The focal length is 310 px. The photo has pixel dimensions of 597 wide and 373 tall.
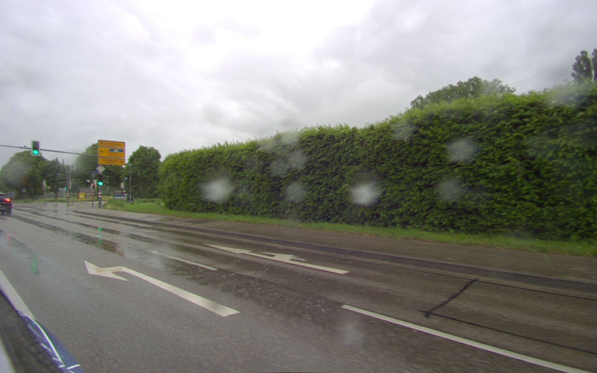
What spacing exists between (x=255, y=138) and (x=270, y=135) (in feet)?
5.93

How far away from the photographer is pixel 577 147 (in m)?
7.34

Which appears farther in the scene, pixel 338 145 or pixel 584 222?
pixel 338 145

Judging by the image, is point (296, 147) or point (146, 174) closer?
point (296, 147)

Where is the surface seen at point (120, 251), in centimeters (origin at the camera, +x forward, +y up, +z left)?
(3210, -662, 1792)

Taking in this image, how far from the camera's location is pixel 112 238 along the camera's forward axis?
1015 cm

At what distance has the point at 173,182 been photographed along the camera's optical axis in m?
20.2

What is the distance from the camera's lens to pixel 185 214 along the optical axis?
1795cm

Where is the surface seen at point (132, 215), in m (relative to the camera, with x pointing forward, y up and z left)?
(19.07, -1.81, 9.90)

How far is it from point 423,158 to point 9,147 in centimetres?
3391

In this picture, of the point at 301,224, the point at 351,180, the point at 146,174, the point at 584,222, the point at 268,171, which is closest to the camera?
the point at 584,222

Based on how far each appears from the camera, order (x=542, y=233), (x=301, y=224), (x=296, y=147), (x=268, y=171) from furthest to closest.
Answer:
(x=268, y=171) > (x=296, y=147) > (x=301, y=224) > (x=542, y=233)

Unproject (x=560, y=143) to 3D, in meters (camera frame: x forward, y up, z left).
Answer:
(7.58, 0.99, -6.50)

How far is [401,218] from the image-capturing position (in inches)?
412

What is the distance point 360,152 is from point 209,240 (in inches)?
407

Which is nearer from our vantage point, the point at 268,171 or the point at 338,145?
the point at 338,145

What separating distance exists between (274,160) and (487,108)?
8206mm

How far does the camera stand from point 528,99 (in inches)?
320

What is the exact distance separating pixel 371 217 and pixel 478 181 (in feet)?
12.0

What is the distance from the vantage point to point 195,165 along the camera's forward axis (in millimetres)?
18312

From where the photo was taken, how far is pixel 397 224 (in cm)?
1098

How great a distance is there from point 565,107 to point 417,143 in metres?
3.63

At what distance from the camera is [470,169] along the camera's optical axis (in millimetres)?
9069
